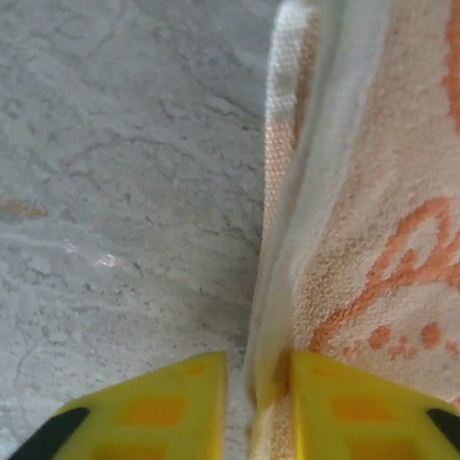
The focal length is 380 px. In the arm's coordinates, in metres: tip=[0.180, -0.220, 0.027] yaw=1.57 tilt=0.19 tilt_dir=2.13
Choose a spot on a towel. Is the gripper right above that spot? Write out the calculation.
Towel: pixel (405, 268)
Going straight down, the gripper lands at: (254, 360)
Offset right in the image ≈ 0.040 m
Offset up in the image ≈ 0.022 m
Image right, in the arm's axes = (cos(yaw), sin(yaw)) = (cos(1.57), sin(1.57)) = (0.001, 1.000)
Image up, in the arm's axes = (-sin(yaw), cos(yaw)) = (-1.000, 0.001)
Move = offset right * image right + offset up * image up = 0.040 * (0.001, 1.000) + 0.022 * (-1.000, 0.001) = (-0.022, 0.040) m
New position = tip + move = (0.180, -0.220) + (-0.022, 0.040) = (0.158, -0.180) m
Length of the move = sqrt((-0.022)^2 + 0.040^2) = 0.046 m
Lined up (within 0.02 m)? 0.046 >= 0.02, so no
